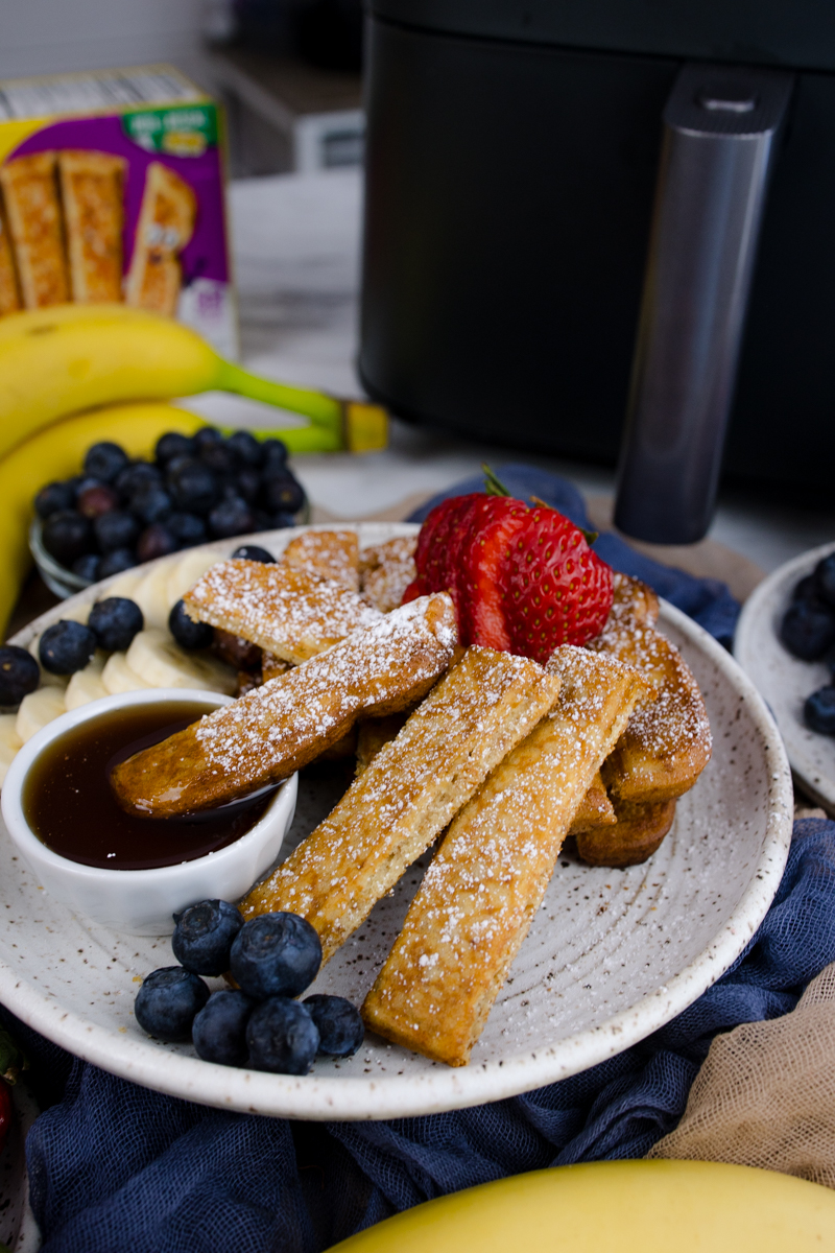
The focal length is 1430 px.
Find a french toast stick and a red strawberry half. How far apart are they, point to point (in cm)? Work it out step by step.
French toast stick: pixel (497, 867), depth ≈ 30.1 cm
Red strawberry half: pixel (553, 587), depth ≈ 34.3 cm
Offset in the image plane ≈ 6.2 cm
Depth offset = 34.3 - 30.1 = 4.2 cm
Total distance = √(offset in the image plane² + depth offset²) = √(6.2² + 4.2²) = 7.5 cm
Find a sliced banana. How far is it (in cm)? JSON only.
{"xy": [176, 665], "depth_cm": 38.1}
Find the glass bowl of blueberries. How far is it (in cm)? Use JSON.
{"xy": [159, 503], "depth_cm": 44.5}
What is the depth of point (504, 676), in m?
0.33
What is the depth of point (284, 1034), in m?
0.28
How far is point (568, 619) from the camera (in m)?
0.35
